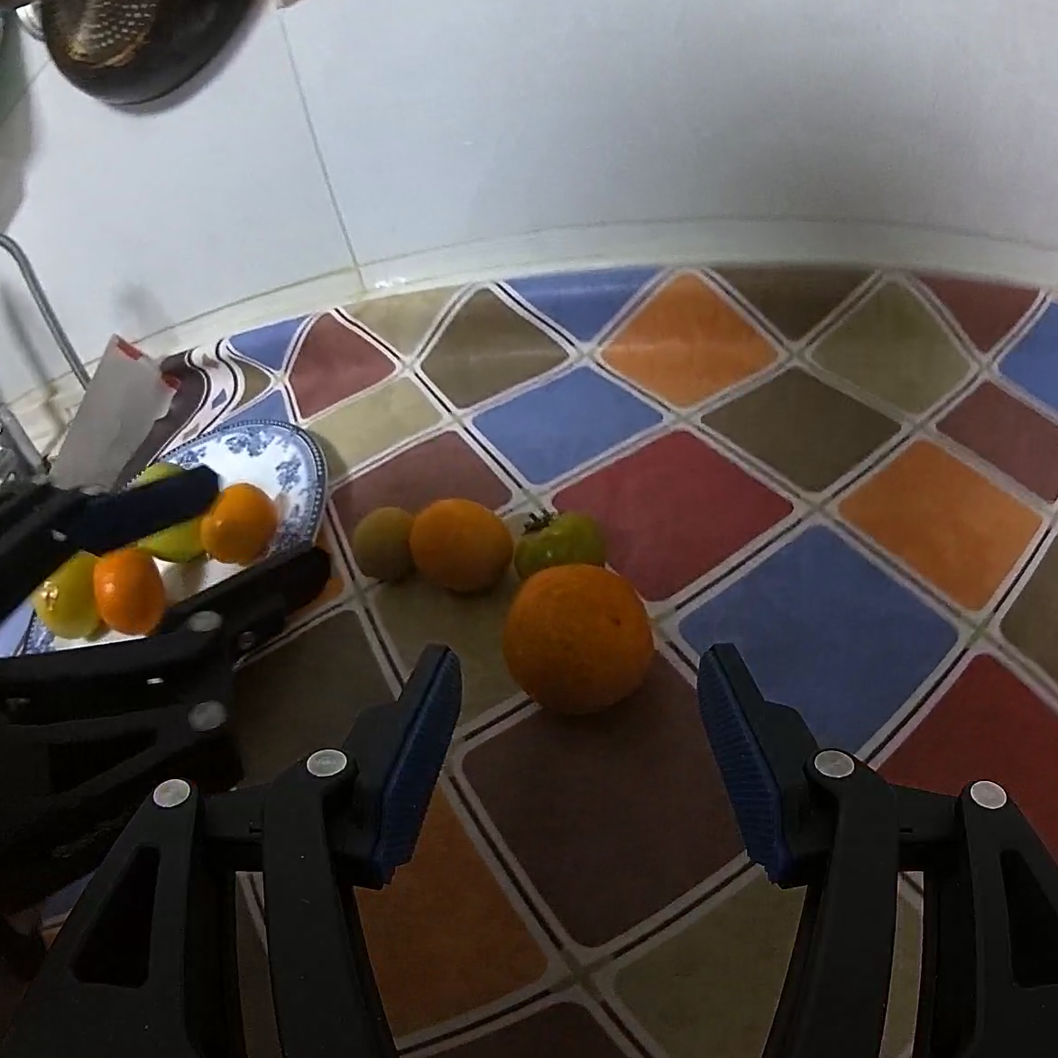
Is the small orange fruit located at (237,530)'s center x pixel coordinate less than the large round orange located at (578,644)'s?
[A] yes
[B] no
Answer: A
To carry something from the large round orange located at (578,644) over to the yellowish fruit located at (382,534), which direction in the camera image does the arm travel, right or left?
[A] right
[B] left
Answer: B
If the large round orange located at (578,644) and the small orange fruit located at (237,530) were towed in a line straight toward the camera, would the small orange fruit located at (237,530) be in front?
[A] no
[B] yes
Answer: A
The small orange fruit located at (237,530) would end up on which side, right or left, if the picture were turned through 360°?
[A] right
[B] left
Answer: B
